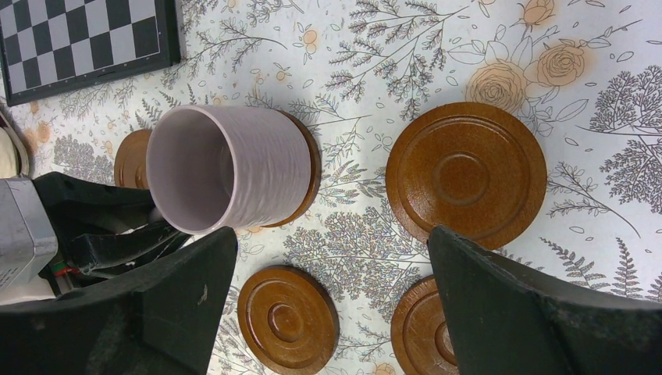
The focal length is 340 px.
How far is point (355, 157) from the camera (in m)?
0.29
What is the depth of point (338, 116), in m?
0.29
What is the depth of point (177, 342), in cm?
9.4
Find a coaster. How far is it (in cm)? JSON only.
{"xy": [468, 168], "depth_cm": 24.3}
